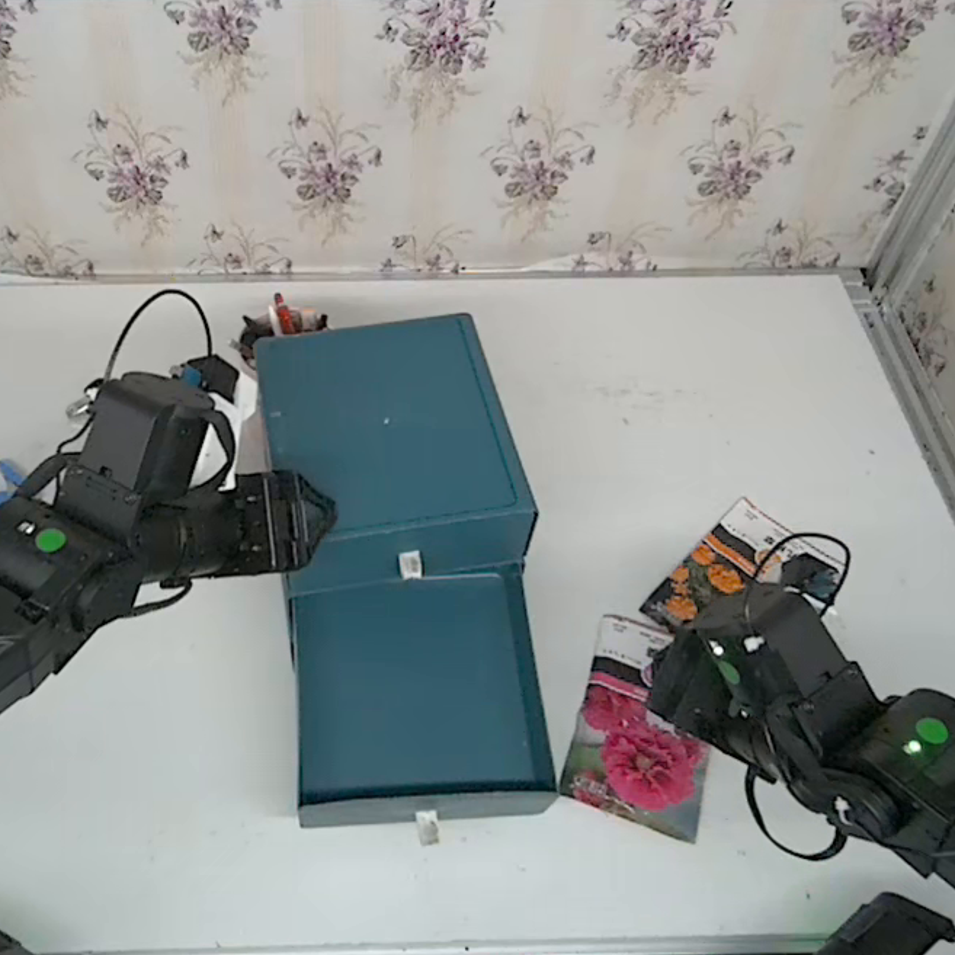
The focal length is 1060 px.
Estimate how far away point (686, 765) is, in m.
0.866
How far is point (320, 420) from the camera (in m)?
0.818
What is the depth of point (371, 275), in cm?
126.3
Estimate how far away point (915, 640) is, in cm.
95.0
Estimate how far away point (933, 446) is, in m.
1.114
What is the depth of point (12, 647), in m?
0.505
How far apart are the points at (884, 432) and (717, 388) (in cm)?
17.4
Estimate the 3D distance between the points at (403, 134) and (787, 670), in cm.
70.8
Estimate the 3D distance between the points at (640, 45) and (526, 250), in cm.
27.4
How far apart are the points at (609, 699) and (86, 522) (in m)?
0.519
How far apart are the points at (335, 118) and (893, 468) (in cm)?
67.8
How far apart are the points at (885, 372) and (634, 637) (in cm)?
46.6
